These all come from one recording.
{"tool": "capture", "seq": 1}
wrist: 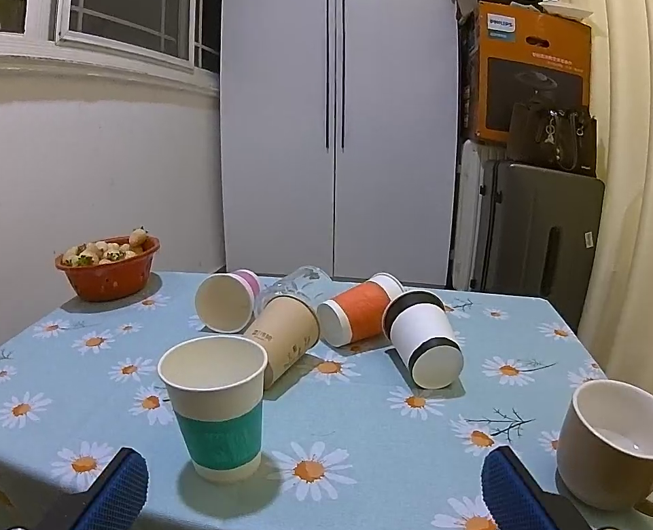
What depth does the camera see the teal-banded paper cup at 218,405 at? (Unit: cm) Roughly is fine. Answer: 24 cm
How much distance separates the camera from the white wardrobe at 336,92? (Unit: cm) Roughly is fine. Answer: 165 cm
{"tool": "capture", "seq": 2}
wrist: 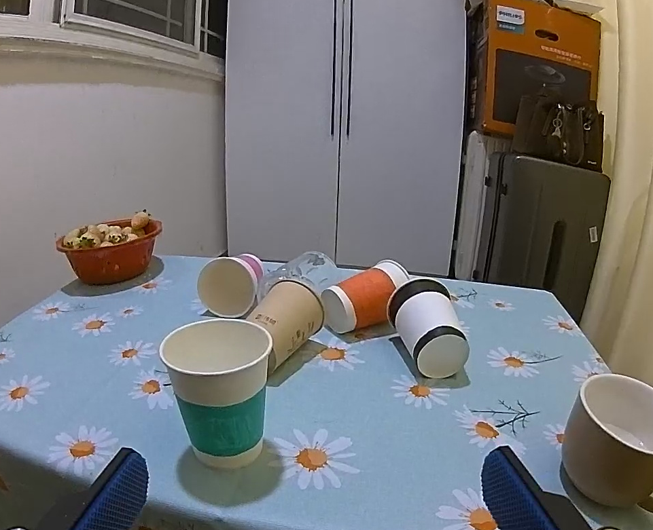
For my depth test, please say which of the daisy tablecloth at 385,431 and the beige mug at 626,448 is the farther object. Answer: the daisy tablecloth
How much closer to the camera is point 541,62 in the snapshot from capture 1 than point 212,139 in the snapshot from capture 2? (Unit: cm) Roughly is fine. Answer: 50 cm
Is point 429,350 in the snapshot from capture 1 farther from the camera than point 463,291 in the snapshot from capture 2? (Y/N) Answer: N
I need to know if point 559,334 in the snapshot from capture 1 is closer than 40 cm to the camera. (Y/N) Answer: N
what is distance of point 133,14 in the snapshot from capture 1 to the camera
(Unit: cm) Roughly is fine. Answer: 113 cm
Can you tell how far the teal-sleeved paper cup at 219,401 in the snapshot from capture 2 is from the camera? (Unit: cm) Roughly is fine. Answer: 24 cm
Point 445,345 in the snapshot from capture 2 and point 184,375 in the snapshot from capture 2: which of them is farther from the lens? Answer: point 445,345 in the snapshot from capture 2
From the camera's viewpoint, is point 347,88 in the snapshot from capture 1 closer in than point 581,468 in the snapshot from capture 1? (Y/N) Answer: N
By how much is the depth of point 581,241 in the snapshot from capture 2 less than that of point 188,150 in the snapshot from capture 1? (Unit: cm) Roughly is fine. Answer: 42 cm
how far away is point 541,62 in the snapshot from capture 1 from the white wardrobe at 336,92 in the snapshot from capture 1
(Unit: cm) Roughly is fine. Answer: 83 cm
